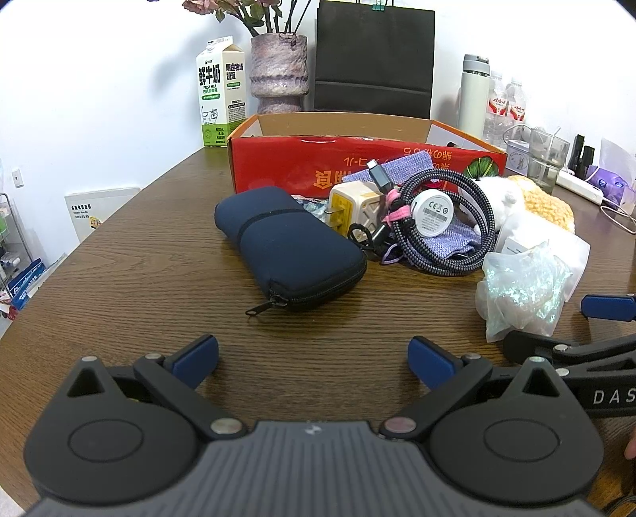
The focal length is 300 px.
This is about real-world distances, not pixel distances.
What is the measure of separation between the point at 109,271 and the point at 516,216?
35.6 cm

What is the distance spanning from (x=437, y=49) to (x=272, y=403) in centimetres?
79.0

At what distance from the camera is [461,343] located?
15.8cm

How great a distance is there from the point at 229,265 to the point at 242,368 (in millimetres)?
93

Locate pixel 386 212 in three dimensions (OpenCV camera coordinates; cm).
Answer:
(5.6, -4.3, 22.6)

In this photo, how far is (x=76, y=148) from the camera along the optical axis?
28.55 inches

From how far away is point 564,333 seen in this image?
0.15m

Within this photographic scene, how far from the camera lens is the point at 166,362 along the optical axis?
0.10 m

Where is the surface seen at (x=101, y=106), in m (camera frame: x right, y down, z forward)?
(-0.674, -0.504, 0.648)

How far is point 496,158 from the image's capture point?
29.0 centimetres

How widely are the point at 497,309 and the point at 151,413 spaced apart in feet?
0.51

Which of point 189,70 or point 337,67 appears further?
point 189,70

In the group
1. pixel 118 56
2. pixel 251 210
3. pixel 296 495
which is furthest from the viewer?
pixel 118 56

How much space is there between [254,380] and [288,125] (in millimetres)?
440

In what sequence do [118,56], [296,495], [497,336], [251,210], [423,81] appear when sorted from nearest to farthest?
[296,495] → [497,336] → [251,210] → [423,81] → [118,56]

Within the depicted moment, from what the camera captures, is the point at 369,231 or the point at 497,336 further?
the point at 369,231

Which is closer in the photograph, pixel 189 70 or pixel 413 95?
pixel 413 95

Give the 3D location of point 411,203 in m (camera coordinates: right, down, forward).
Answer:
(0.074, -0.049, 0.218)

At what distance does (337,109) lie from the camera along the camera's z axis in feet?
1.85

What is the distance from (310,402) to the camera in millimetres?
131

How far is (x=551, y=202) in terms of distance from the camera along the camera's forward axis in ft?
0.72

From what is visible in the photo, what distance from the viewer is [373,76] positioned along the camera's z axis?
1.699 feet

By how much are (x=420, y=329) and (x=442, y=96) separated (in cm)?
69.1
